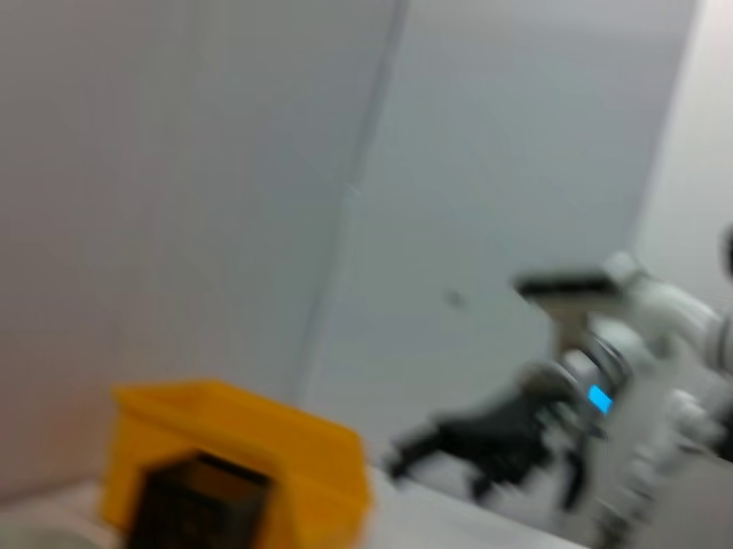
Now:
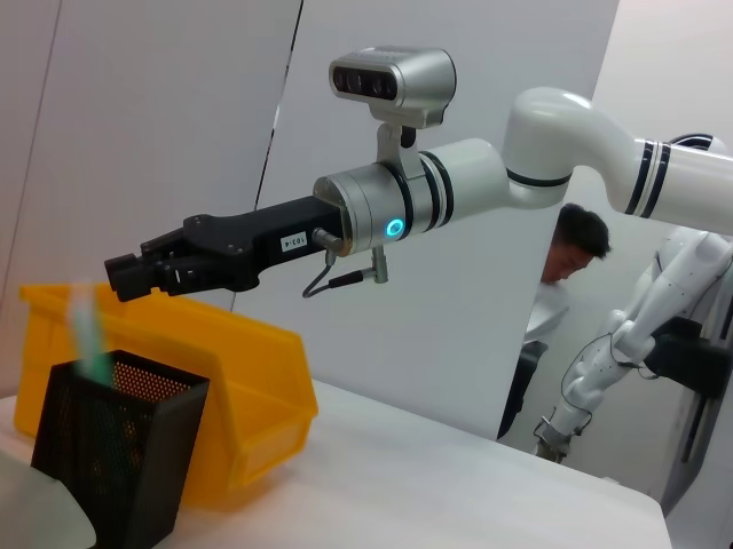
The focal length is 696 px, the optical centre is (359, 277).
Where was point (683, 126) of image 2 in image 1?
out of view
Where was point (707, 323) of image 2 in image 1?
out of view
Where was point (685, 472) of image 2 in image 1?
out of view
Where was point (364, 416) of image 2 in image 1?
out of view
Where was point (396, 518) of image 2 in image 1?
out of view
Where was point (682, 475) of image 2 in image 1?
out of view
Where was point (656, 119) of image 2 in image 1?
out of view
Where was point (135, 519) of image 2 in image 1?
out of view
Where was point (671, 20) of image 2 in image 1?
out of view
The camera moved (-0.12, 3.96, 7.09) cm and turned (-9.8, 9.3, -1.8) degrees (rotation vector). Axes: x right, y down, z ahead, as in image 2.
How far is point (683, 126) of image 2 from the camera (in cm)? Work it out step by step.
Match in image 1: out of view, so can't triangulate
Depth: about 239.7 cm
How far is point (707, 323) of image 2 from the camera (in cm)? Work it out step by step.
Match in image 1: out of view, so can't triangulate
Depth: about 202.8 cm
